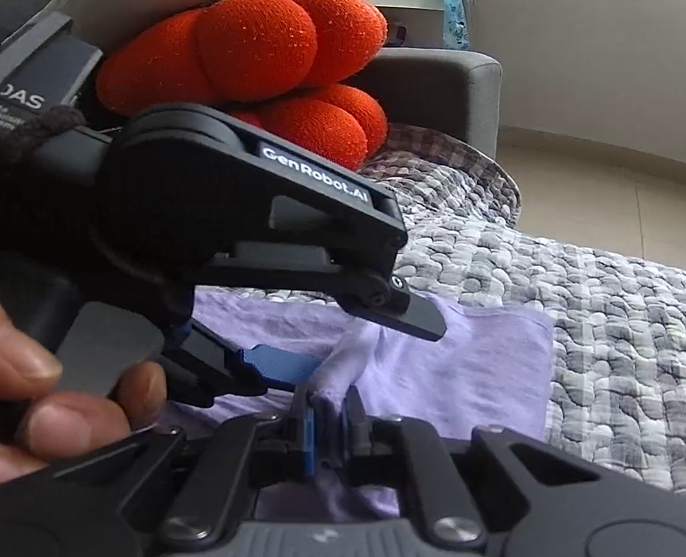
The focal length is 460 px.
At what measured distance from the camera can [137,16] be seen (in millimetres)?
419

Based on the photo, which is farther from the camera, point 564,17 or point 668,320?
point 564,17

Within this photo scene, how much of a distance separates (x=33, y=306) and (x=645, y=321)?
333mm

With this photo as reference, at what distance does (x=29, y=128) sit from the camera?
88 mm

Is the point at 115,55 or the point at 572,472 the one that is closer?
the point at 572,472

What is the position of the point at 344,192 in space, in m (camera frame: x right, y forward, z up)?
(0.001, 0.122, 0.023)

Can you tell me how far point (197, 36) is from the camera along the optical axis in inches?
15.68

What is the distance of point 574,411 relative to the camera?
0.699 ft

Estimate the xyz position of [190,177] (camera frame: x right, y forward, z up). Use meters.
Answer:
(-0.036, 0.103, 0.024)

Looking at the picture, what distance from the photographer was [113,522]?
5.2 cm

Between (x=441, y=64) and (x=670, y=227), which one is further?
(x=670, y=227)

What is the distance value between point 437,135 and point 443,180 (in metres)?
0.100

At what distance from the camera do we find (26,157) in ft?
0.287

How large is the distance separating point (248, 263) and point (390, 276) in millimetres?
46

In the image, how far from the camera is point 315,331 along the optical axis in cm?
25.7

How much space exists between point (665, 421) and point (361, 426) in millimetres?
202

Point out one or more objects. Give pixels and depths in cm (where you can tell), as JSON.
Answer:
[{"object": "lilac garment", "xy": [467, 362]}, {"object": "orange cushion", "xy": [256, 41], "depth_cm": 38.8}]

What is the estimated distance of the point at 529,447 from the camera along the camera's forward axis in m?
0.077
